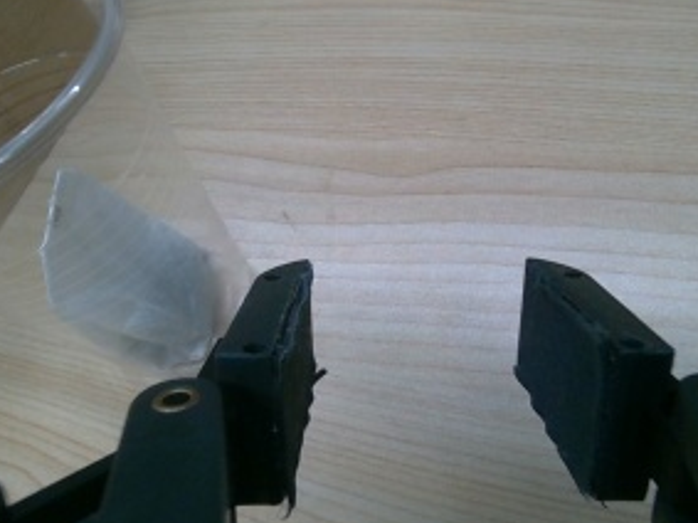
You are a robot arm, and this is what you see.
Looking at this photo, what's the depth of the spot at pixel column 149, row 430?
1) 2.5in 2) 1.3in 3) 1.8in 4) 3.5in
1)
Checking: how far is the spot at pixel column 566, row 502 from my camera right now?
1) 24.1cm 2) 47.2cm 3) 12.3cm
3)
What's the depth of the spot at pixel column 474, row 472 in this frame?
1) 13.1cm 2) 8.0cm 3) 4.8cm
1)
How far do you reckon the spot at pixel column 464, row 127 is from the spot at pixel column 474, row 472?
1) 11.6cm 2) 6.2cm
1)
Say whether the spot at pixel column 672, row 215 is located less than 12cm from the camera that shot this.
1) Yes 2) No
2)
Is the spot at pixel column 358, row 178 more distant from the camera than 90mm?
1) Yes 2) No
1)
